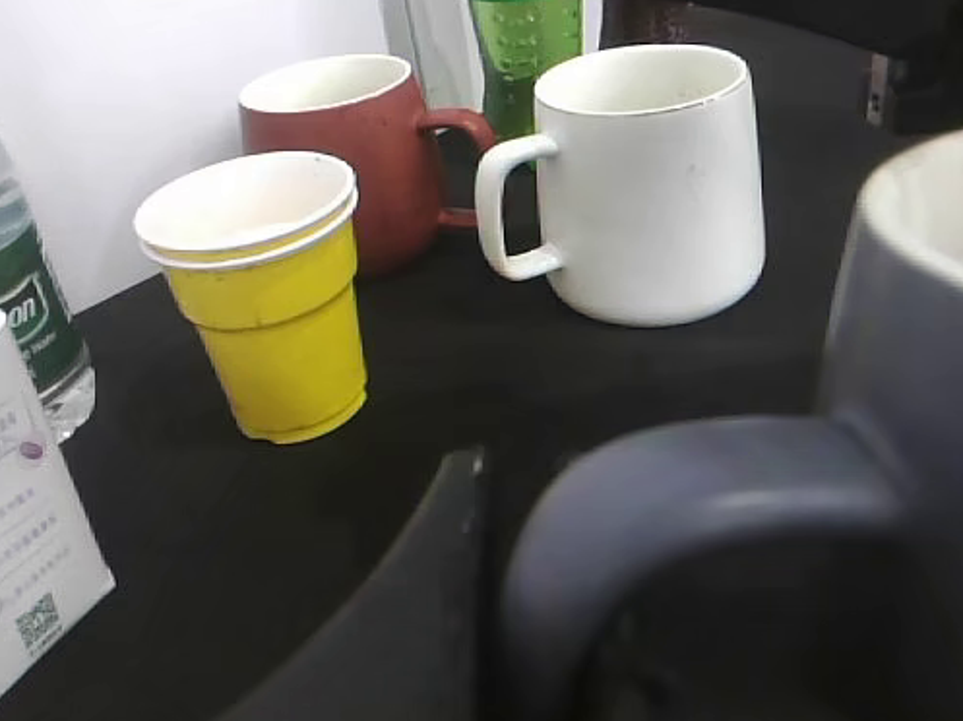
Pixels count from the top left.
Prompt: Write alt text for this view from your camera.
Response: Several mugs, stacked yellow paper cups and bottles stand on a black surface by a white wall.

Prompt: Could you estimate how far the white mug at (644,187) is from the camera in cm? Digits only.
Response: 33.3

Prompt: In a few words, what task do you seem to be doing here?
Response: Probably handling or picking up mugs

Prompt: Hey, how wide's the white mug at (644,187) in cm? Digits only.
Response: 10.9

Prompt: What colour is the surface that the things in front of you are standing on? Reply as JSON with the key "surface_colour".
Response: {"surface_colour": "black"}

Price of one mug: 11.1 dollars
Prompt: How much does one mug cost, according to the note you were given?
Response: One mug costs 11.1 dollars.

